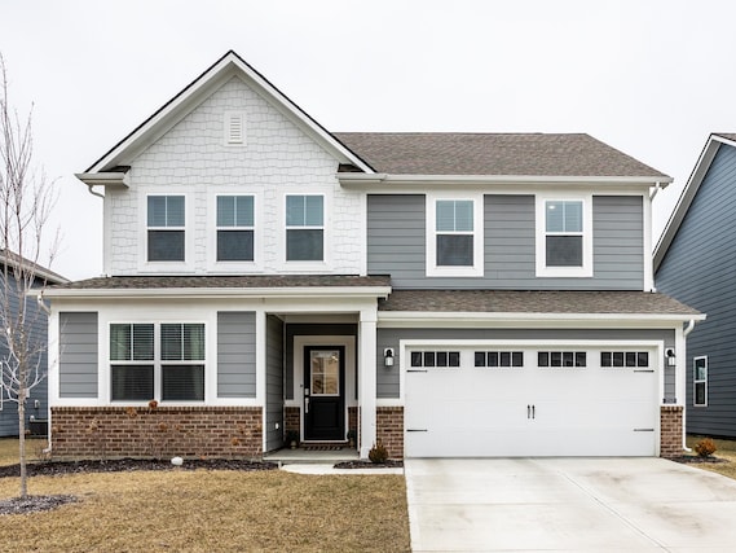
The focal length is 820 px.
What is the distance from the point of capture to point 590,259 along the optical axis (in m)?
16.2

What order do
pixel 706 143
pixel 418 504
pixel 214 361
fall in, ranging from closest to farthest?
pixel 418 504 < pixel 214 361 < pixel 706 143

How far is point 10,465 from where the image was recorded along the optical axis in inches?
562

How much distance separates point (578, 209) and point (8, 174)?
34.3ft

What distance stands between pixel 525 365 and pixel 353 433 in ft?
12.4

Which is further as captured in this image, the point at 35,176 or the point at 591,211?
the point at 591,211

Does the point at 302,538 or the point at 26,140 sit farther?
the point at 26,140

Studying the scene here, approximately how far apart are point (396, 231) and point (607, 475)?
6.10 m

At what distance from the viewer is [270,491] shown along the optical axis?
11.2m

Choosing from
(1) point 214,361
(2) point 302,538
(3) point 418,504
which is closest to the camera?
(2) point 302,538

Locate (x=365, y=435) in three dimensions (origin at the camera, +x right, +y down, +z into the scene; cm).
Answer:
(-5, 280, 1451)

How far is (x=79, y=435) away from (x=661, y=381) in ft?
34.6

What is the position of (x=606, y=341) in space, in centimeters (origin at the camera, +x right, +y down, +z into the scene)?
(438, 119, 1516)

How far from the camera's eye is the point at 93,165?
50.6 feet

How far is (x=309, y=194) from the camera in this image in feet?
52.0

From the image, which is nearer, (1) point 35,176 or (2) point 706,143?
(1) point 35,176

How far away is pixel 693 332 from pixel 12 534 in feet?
60.8

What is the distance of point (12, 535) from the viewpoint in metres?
8.63

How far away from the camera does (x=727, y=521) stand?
9.68m

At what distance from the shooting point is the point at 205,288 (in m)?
14.4

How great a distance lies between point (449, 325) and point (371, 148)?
4862 millimetres

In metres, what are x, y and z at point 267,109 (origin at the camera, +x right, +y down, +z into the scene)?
(-1.95, -3.23, 15.95)

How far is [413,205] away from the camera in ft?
52.9
